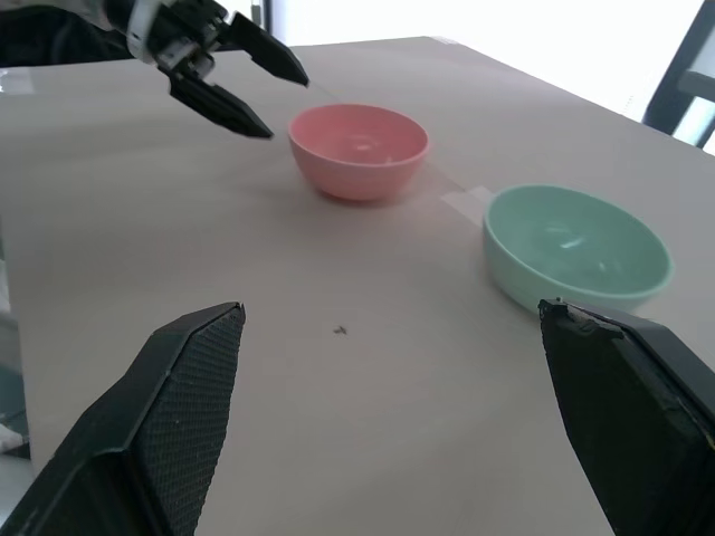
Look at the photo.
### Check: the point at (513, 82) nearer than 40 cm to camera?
No.

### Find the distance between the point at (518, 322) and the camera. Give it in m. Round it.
Roughly 0.32 m.

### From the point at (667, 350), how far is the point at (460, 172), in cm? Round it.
Just about 43 cm.

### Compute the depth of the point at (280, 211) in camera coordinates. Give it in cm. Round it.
It's roughly 39 cm from the lens.

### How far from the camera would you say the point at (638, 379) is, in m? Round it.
Its depth is about 0.07 m.

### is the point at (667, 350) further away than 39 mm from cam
Yes.

